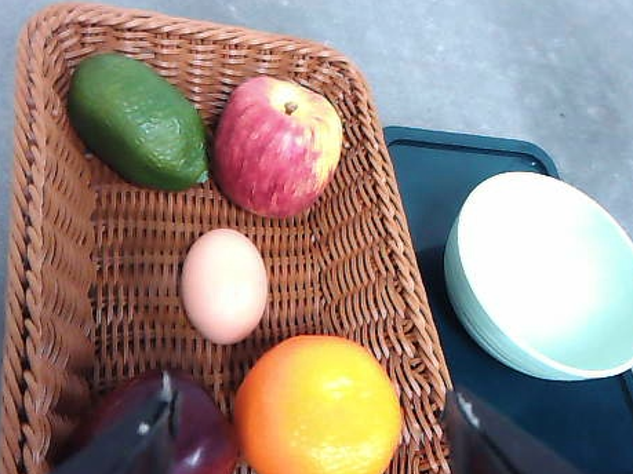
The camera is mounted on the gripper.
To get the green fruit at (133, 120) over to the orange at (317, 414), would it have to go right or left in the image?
right
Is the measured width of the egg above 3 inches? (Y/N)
N
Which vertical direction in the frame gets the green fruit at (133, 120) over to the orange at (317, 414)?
down
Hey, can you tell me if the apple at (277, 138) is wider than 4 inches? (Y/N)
N
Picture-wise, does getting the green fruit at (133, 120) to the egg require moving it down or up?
down
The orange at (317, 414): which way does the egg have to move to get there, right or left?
right
